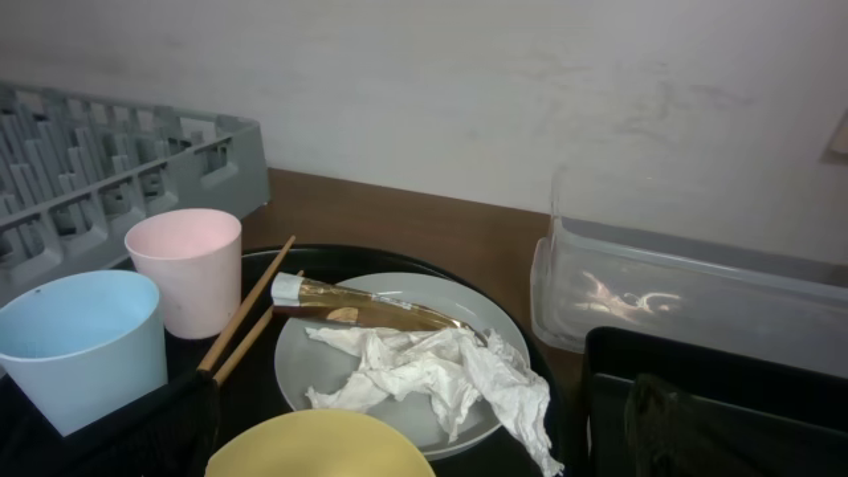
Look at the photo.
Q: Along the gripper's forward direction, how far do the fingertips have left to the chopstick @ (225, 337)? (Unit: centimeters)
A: 19.2 cm
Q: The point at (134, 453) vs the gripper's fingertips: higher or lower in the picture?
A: Lower
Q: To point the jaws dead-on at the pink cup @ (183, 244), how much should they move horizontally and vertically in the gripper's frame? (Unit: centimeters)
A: Left: 18.9 cm, down: 7.4 cm
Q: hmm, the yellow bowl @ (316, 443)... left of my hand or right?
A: Left
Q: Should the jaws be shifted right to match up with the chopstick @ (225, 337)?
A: No
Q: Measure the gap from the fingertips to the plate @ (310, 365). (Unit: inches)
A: 9.8 in
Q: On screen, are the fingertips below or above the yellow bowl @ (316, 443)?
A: Above
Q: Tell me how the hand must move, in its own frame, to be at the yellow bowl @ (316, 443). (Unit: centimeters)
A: Left: 5.6 cm, down: 12.5 cm, forward: 9.1 cm
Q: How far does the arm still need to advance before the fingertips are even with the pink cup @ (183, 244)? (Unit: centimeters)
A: 23.2 cm
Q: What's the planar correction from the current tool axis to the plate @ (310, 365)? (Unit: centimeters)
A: Left: 8.3 cm, down: 15.0 cm
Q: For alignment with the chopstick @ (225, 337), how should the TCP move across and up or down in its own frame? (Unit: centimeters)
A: Left: 14.9 cm, down: 13.3 cm
